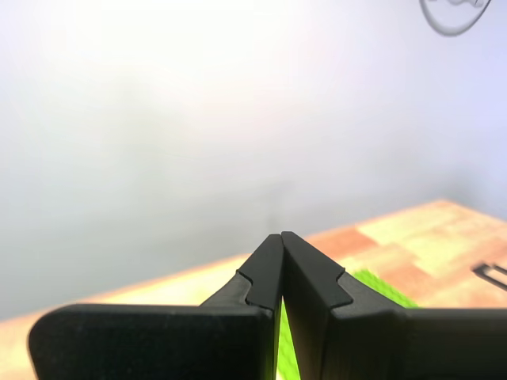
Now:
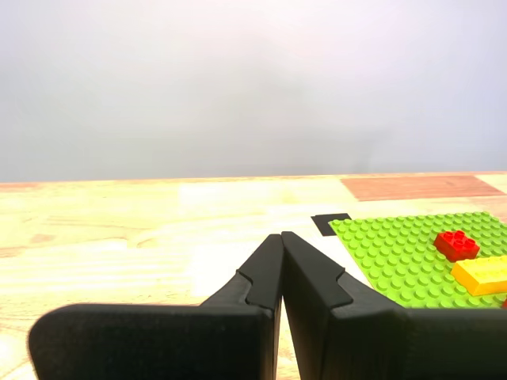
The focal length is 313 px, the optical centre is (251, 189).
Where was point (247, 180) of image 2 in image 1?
[162, 284]
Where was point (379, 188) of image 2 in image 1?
hidden
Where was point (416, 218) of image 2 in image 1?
hidden
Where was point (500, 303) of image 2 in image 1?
hidden
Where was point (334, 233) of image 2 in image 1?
hidden
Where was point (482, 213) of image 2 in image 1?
[362, 270]
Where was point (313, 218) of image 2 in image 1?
hidden
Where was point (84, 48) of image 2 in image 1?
out of view
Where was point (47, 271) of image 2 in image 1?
out of view
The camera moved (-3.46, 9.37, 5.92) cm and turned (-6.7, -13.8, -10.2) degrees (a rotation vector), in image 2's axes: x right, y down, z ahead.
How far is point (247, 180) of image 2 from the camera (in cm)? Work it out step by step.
Same point in image 1: (162, 284)
Lens distortion: small
With the camera's turn undone = (162, 284) rotated by (6.7, 13.8, 10.2) degrees = (229, 233)
Disparity in y = 233 - 180 = 53 px
Pixels from centre = 233 - 189 = 44 px
Depth = (focal length * move down - pixels from centre * move ahead) / disparity = (313 * 9.37 - 44 * 5.92) / 53 = (2932.81 - 260.48) / 53 = 2672.33 / 53 = 50.4 cm
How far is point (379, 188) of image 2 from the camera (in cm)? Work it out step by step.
Same point in image 1: hidden, so can't triangulate
Estimated depth ≈ 51.4 cm
